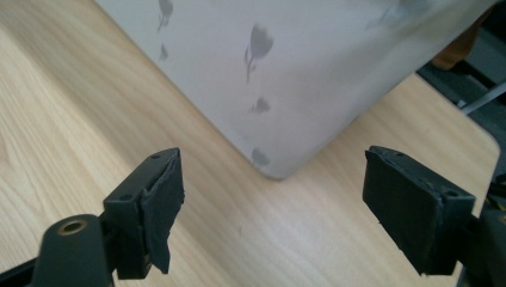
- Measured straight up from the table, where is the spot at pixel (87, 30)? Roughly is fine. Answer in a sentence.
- Its height is 0 centimetres.
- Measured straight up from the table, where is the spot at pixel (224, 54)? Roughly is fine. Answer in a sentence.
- Its height is 9 centimetres.
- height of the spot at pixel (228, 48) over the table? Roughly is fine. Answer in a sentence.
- Its height is 10 centimetres.
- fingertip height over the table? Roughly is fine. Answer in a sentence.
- I'd estimate 12 centimetres.
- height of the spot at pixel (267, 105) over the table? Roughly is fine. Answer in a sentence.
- Its height is 8 centimetres.
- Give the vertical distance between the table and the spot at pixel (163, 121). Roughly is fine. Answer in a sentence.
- Its height is 0 centimetres.
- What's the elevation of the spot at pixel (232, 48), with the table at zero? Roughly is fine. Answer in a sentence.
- It's 10 centimetres up.
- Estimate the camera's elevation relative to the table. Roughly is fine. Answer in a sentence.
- The camera is at 22 centimetres.
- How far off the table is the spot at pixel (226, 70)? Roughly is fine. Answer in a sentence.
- It's 8 centimetres up.
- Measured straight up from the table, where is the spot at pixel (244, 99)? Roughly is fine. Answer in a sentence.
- It's 7 centimetres up.
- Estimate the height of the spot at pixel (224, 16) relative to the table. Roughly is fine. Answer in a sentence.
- Its height is 11 centimetres.
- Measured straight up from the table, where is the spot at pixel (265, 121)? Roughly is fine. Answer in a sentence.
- Its height is 7 centimetres.
